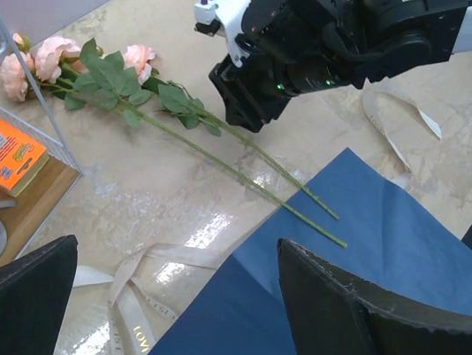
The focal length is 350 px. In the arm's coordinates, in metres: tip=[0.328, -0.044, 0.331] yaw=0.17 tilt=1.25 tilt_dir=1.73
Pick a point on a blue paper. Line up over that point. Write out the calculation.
Blue paper: pixel (229, 348)
Where the gripper would land: (176, 306)
Error right in the picture ≈ 0.045 m
Error up in the picture ≈ -0.045 m
Picture right, in the arm's axes = (cos(yaw), sin(yaw)) = (cos(0.17), sin(0.17)) = (0.986, 0.169)
Picture up, in the arm's axes = (-sin(yaw), cos(yaw)) = (-0.169, 0.986)
Move = error right × picture right + error up × picture up = 0.045 × (0.986, 0.169) + (-0.045) × (-0.169, 0.986) = (0.052, -0.037) m
Goal = tip + move = (0.328, -0.044) + (0.052, -0.037) = (0.380, -0.081) m
Distance to move = √(0.052² + (-0.037)²) = 0.064 m
Lined up already (within 0.02 m)? 0.064 ≥ 0.02, so no
